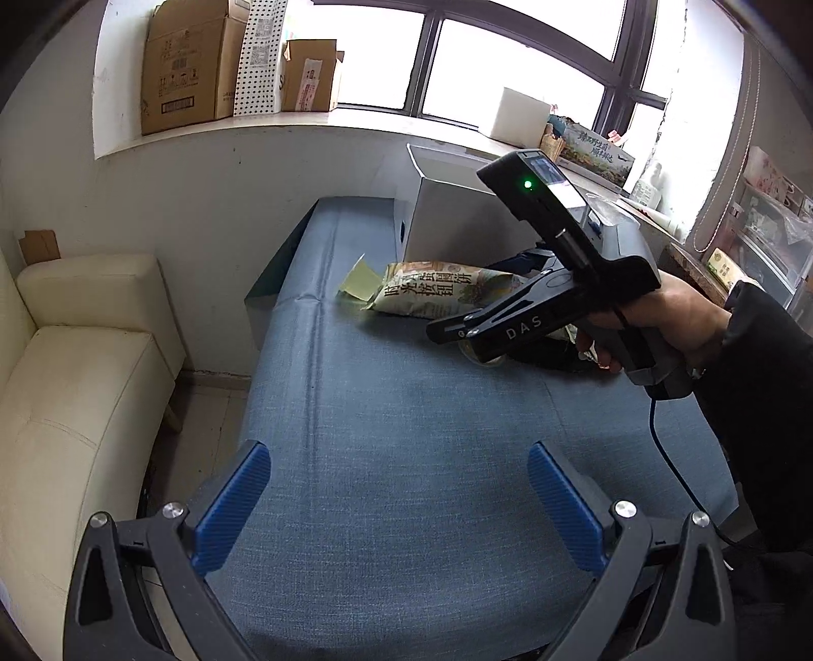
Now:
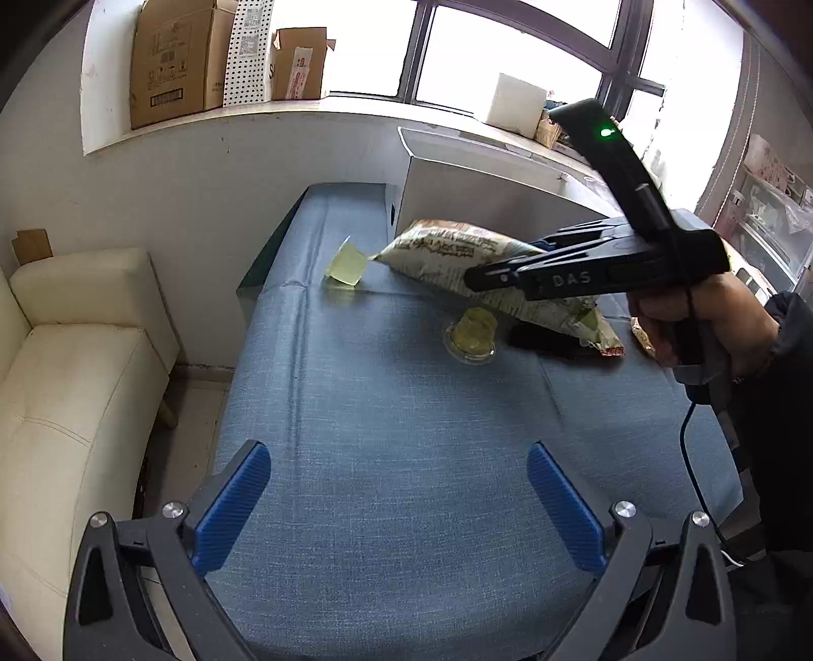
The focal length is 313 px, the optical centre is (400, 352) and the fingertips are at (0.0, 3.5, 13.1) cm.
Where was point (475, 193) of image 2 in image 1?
[481, 215]
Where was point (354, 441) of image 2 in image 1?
[368, 447]
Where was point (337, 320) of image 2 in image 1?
[350, 333]
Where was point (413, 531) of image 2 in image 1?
[422, 530]
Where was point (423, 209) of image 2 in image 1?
[433, 230]
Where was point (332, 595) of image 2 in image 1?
[347, 590]
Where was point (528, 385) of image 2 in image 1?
[530, 396]
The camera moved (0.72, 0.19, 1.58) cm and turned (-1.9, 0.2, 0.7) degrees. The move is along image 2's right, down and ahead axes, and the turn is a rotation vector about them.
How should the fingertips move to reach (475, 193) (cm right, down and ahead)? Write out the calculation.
Same point in image 1: (481, 215)
Lens distortion: too large to triangulate
Depth by eye ≈ 25.5 cm
Right of the camera ≈ 6.9 cm
Down from the camera ≈ -14.6 cm
Offset = (right, down, depth) - fingertips = (6.9, -14.6, 25.5) - (0.0, 3.5, 13.1) = (6.9, -18.1, 12.4) cm
Between the fingers? no
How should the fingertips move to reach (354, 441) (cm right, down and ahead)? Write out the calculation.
Same point in image 1: (368, 447)
Lens distortion: small
With the camera's turn undone = (368, 447) rotated by (1.9, -0.2, -0.7) degrees = (368, 436)
Shift in x = 368 - 354 = 14 px
Pixels from centre = 368 - 400 = -32 px
Depth = (focal length × move right - pixels from centre × move ahead) / shift = (313 × 0.72 - (-32) × 1.58) / 14 = (225.36 - (-50.56)) / 14 = 275.92 / 14 = 19.7 cm
Right of the camera ≈ -3.0 cm
Down from the camera ≈ 5.8 cm
Offset = (right, down, depth) - fingertips = (-3.0, 5.8, 19.7) - (0.0, 3.5, 13.1) = (-3.0, 2.3, 6.6) cm
Between the fingers? no
